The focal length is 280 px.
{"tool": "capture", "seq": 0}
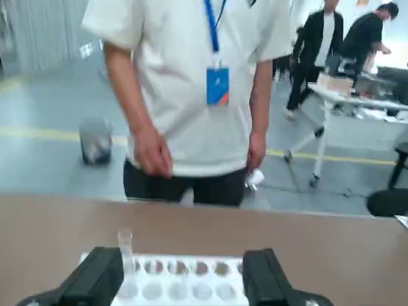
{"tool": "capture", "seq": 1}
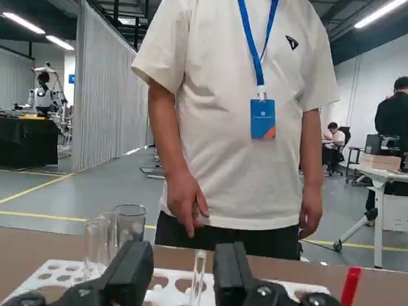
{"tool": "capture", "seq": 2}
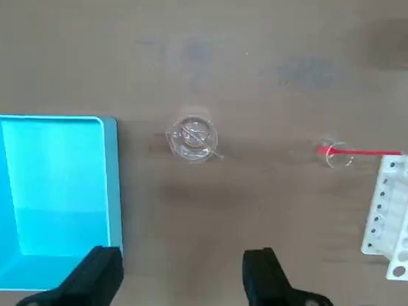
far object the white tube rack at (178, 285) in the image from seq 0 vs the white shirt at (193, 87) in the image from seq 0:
the white shirt
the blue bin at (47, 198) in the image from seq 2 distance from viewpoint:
0.574 m
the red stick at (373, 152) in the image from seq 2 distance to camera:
0.554 m
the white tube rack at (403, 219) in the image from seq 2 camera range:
0.486 m
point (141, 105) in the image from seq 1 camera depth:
7.815 m
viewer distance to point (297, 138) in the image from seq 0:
3.337 m
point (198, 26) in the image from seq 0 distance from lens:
0.601 m
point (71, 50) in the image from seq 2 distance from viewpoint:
0.516 m
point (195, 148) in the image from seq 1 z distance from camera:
0.639 m
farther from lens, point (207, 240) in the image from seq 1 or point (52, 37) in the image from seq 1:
point (52, 37) in the image from seq 1
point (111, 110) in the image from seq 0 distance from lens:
3.335 m
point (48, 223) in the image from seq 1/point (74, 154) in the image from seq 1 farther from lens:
point (74, 154) in the image from seq 1
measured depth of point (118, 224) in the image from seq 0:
0.531 m
